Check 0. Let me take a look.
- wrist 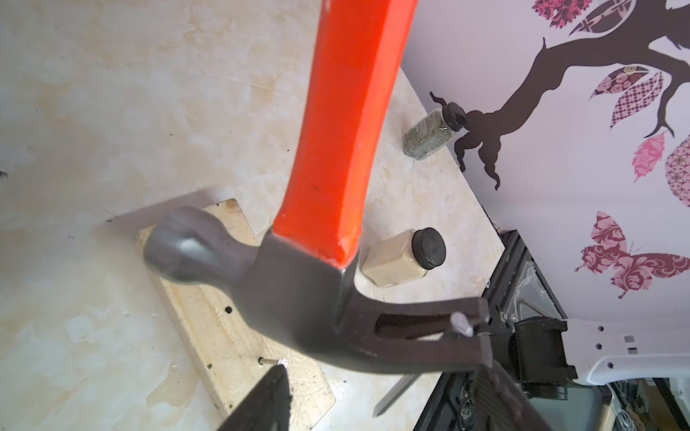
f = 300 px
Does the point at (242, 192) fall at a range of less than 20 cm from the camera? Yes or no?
no

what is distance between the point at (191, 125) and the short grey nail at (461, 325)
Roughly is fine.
about 34 cm

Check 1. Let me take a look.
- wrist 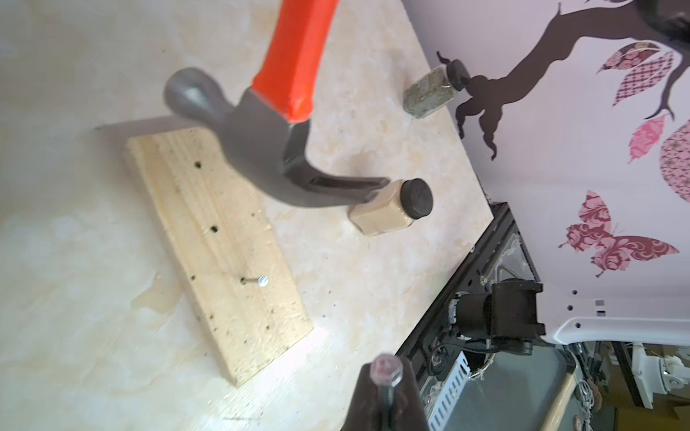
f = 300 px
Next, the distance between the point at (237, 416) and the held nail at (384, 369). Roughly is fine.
about 26 cm

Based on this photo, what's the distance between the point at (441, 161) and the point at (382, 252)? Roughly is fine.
about 23 cm

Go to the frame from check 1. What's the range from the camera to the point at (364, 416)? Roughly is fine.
about 7 cm

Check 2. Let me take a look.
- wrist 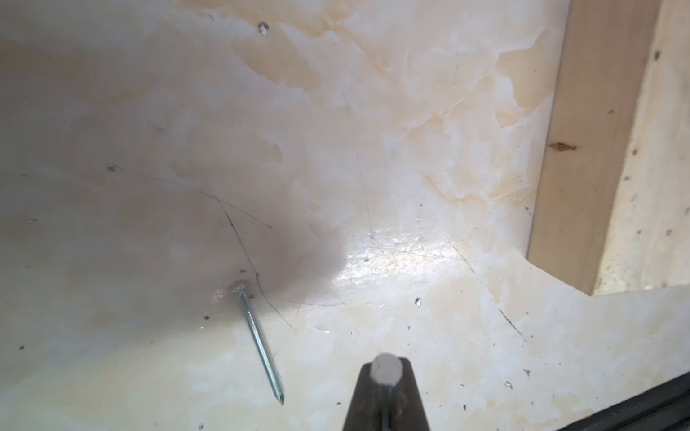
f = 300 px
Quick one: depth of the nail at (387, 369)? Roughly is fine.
about 9 cm

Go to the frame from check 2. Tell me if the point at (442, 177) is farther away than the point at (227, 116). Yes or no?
yes

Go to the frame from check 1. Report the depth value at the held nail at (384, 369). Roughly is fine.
about 8 cm

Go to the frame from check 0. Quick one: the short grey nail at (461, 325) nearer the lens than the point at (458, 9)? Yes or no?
yes

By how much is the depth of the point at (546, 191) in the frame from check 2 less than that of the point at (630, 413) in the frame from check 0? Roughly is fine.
51 cm

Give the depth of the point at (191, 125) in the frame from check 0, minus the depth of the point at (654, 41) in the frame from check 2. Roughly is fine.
24 cm

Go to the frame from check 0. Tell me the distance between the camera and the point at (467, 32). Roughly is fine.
about 57 cm

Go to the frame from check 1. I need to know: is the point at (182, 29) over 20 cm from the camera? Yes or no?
yes

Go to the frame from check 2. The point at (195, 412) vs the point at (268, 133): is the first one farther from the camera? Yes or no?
yes

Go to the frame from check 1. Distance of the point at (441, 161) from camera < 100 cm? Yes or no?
yes

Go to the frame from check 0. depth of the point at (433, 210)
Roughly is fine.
about 52 cm

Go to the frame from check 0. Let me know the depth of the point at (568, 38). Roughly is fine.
about 47 cm

